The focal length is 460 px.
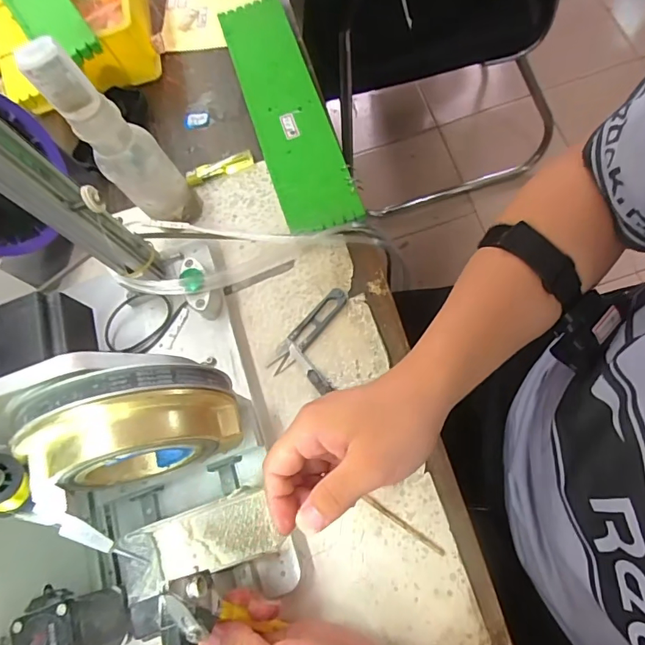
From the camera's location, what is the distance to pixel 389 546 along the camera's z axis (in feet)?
1.202

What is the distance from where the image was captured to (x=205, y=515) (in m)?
0.388

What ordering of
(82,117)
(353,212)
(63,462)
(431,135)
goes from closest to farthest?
1. (63,462)
2. (82,117)
3. (353,212)
4. (431,135)

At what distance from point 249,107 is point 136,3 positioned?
18.1 centimetres

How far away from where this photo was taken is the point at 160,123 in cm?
59.1

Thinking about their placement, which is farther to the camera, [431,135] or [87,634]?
[431,135]

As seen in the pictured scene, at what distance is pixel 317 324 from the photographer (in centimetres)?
45.2

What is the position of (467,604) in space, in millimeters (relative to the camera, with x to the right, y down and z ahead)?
(116, 225, 337)

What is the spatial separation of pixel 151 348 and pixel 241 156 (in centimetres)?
23.5

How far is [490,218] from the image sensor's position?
3.786 ft

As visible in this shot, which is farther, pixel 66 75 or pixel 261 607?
pixel 66 75

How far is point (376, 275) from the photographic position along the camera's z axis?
1.508ft

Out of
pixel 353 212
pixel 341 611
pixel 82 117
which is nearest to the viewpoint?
pixel 341 611

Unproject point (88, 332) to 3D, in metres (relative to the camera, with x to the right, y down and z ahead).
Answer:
(-0.191, 0.010, 0.406)

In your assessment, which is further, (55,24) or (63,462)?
(55,24)

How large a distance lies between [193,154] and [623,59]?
4.167 ft

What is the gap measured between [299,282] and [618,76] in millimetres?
1280

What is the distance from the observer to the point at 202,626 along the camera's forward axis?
0.267 meters

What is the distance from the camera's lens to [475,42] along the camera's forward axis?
83.3 cm

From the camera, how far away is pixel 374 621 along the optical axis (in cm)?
34.9

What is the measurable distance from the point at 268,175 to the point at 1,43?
312 mm

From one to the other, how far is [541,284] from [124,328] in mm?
385

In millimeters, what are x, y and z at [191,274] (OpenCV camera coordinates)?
(-117, -42, 442)
